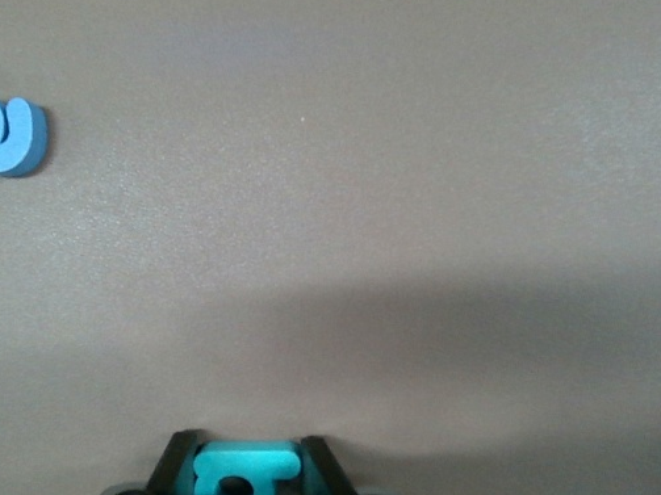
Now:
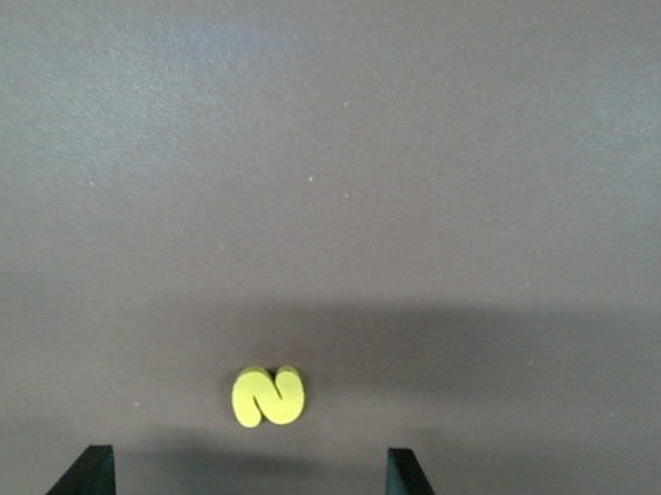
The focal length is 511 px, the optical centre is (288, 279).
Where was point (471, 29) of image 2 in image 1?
[377, 423]
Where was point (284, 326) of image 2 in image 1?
out of view
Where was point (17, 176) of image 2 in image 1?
out of view
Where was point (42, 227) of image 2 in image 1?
out of view
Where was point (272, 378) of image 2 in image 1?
out of view
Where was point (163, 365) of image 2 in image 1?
out of view
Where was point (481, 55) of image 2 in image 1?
[395, 448]
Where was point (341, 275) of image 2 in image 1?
out of view
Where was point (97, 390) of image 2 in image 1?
out of view
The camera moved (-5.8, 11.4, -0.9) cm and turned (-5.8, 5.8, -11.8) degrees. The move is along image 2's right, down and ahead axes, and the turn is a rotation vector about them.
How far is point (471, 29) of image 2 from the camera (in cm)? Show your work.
Match in image 1: (377, 423)
Lens distortion: small
Without the rotation = (377, 423) rotated by (5.8, -5.8, 11.8) degrees = (298, 377)
Disparity in y = 377 - 29 = 348 px
Pixels from centre = 377 - 279 = 98 px
Depth = (focal length * move down - pixels from centre * move ahead) / disparity = (511 * 11.4 - 98 * (-0.9)) / 348 = (5825.4 - (-88.2)) / 348 = 5913.6 / 348 = 17.0 cm
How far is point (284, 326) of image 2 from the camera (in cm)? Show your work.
Match in image 1: out of view, so can't triangulate
Depth: about 18.0 cm
